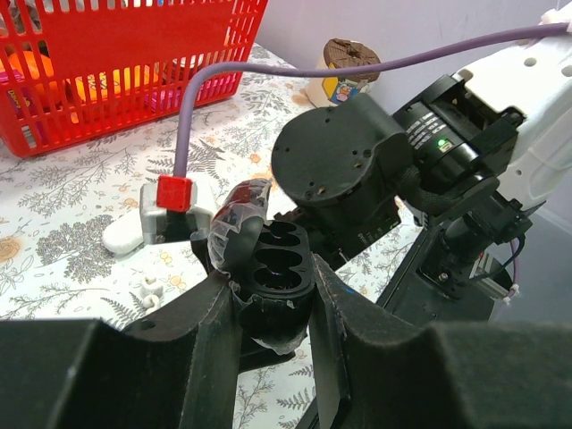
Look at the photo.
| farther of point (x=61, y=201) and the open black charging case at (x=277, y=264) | point (x=61, y=201) |
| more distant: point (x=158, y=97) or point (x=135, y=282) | point (x=158, y=97) |
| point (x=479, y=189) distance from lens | 222 millimeters |
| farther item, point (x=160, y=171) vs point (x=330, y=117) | point (x=160, y=171) |
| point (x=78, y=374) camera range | 31 millimeters |
